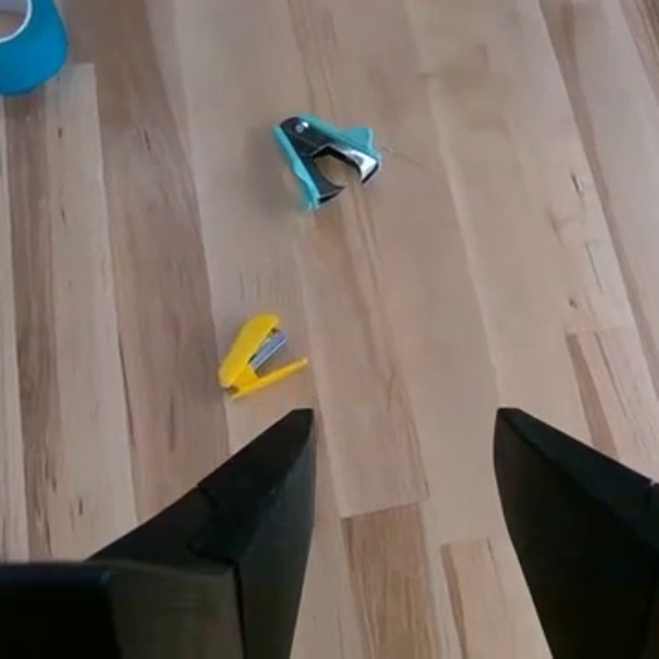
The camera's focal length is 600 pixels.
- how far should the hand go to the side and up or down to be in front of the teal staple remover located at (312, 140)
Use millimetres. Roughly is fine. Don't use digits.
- left by thirty-four millimetres, up by forty-one millimetres
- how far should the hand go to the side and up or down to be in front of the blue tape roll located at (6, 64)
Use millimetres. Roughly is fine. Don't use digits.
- left by one hundred eighty millimetres, up by seventy-six millimetres
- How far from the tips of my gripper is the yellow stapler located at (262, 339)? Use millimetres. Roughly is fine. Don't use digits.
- one hundred seventy-four millimetres
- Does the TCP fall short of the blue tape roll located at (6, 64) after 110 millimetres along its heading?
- yes
